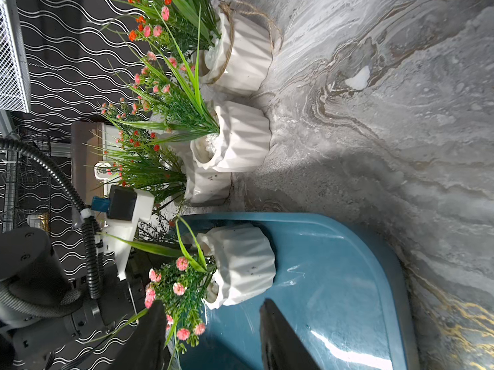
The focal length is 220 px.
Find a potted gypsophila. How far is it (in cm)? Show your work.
Pixel: (226, 130)
Edges: (134, 79), (267, 152)
Span in the image = sqrt((267 - 134)^2 + (152 - 79)^2) = 152 px
Actual span ≈ 18.4 cm
Depth = focal length * actual span / span in the image = 220 * 18.4 / 152 = 26.6 cm
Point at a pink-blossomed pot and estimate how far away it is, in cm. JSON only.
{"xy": [244, 75], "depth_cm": 29.2}
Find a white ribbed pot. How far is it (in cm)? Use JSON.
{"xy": [239, 247], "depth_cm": 26.7}
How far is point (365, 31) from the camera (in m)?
0.21
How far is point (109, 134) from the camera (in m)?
0.74
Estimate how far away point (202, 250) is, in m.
0.26
